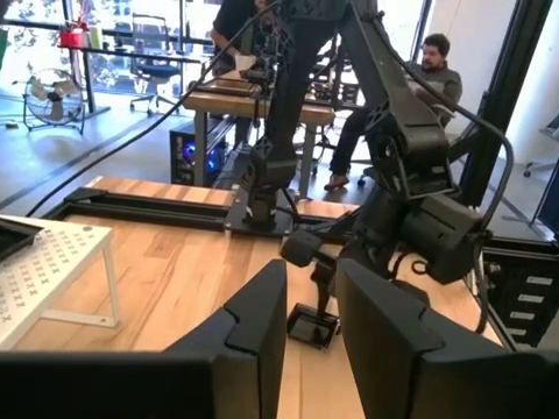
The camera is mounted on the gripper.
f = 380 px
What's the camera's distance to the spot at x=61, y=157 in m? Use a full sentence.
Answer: The distance from the camera to the spot at x=61, y=157 is 3.10 m.
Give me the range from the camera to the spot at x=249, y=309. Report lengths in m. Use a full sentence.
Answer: The distance from the camera to the spot at x=249, y=309 is 0.07 m.
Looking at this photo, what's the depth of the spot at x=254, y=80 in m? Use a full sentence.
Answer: The image puts the spot at x=254, y=80 at a depth of 2.17 m.
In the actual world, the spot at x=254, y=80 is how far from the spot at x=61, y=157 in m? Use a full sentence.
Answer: The straight-line distance between the spot at x=254, y=80 and the spot at x=61, y=157 is 1.93 m.
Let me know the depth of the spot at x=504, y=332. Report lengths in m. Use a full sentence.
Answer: The image puts the spot at x=504, y=332 at a depth of 0.53 m.
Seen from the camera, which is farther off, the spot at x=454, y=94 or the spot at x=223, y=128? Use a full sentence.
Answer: Of the two, the spot at x=454, y=94 and the spot at x=223, y=128, the farther is the spot at x=454, y=94.
